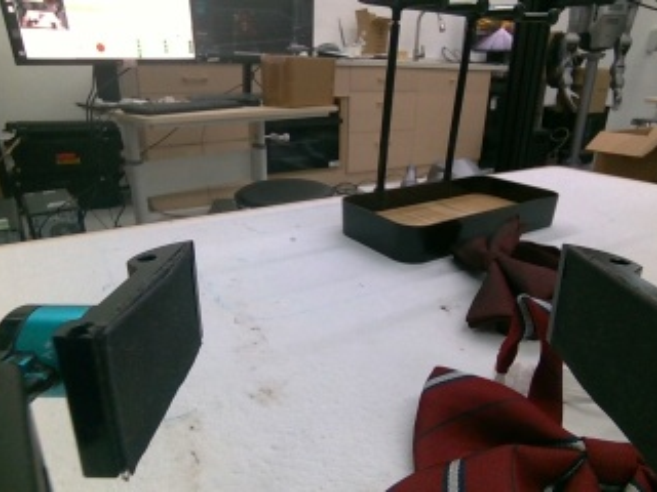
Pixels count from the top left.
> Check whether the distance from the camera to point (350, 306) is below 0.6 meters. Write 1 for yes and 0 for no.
1
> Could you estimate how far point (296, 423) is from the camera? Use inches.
7.1 inches
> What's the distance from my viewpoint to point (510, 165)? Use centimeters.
163.0 centimeters
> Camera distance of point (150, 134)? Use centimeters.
239.9 centimeters
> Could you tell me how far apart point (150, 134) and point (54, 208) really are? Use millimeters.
1052 millimeters
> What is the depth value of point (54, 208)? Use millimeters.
1464 millimeters
